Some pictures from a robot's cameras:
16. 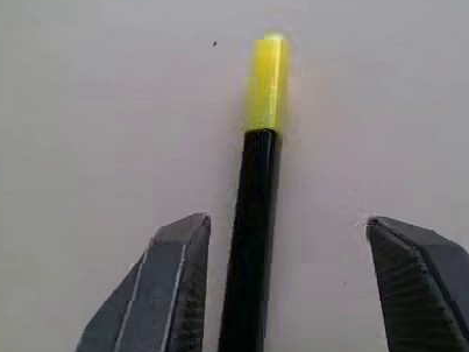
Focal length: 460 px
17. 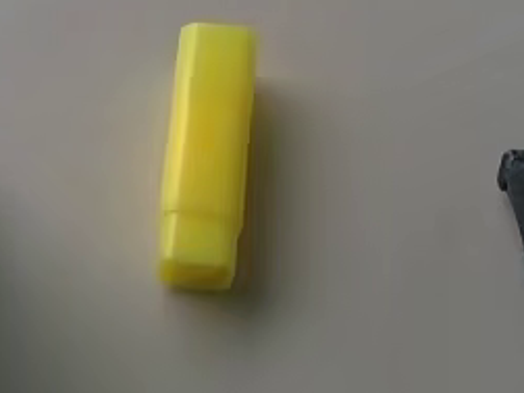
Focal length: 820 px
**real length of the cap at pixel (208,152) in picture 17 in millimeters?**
approximately 32 millimetres

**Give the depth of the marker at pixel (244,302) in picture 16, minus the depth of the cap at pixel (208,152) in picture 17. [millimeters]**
26 millimetres

